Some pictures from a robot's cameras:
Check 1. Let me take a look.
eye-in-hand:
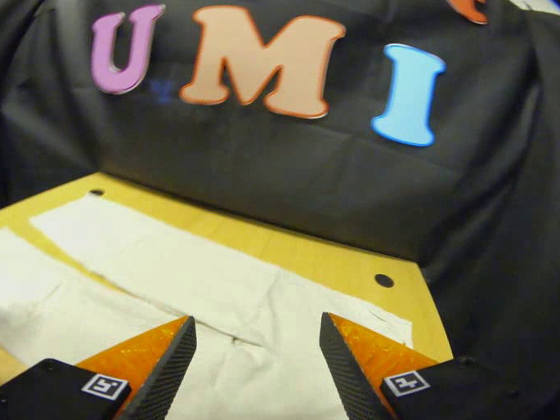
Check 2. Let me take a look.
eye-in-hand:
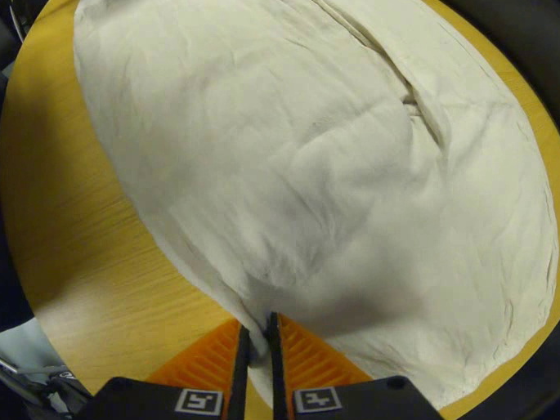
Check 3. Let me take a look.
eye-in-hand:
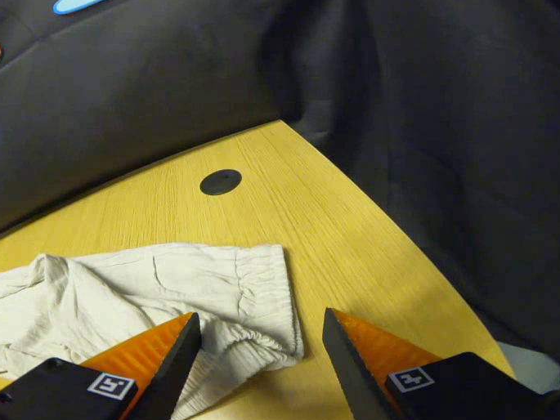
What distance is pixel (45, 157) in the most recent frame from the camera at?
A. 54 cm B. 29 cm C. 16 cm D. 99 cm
B
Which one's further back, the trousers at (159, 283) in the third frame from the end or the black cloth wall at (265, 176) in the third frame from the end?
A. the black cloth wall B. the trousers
A
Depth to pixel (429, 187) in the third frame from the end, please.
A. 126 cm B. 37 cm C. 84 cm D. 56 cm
D
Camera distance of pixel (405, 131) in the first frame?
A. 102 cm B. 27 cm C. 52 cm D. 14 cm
C
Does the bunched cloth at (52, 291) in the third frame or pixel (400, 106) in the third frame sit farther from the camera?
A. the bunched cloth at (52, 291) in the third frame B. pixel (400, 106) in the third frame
B
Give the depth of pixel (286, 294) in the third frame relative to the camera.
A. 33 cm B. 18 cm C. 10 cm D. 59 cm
B
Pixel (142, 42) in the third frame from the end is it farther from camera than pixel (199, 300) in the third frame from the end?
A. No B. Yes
B
